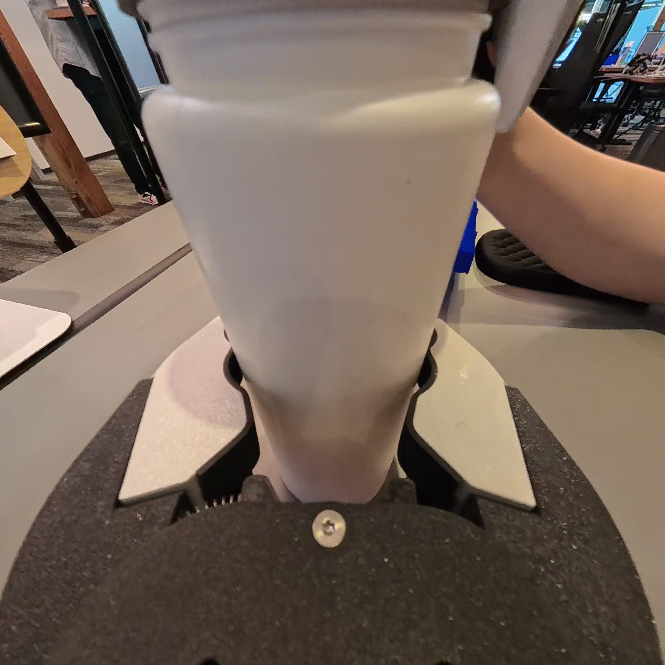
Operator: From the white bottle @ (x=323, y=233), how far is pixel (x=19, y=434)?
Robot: 28.5 centimetres.
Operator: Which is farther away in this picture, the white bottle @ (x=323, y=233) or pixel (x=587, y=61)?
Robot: Pixel (x=587, y=61).
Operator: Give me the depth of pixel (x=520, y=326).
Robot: 27.5 centimetres.
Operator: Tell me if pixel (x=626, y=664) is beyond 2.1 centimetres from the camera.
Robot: Yes.
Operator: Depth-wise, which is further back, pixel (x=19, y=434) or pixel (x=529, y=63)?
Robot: Pixel (x=19, y=434).
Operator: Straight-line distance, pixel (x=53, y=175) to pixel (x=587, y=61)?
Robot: 511.4 centimetres.
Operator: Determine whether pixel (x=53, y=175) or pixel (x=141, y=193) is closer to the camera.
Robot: Pixel (x=141, y=193).
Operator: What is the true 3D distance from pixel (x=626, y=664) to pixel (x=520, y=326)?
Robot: 28.1 centimetres.
